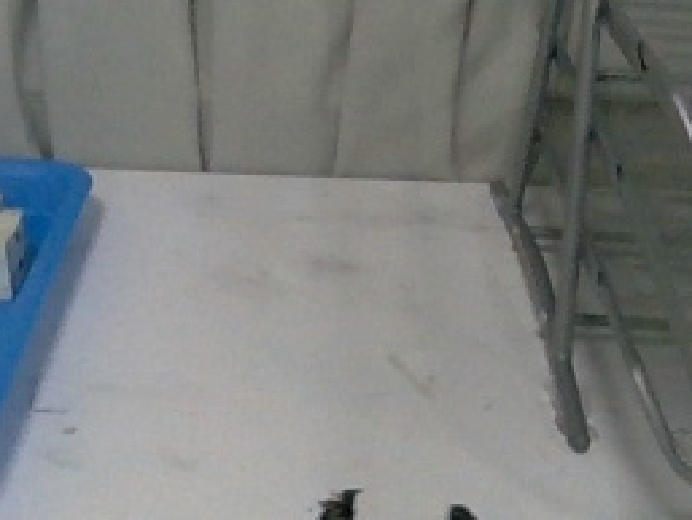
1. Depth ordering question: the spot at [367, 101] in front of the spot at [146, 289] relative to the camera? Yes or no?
no
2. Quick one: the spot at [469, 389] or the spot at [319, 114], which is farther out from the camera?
the spot at [319, 114]
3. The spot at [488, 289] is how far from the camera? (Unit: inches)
25.4 in
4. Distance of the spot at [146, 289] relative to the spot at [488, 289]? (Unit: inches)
8.0 in
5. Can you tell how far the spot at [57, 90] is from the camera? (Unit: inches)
28.0 in
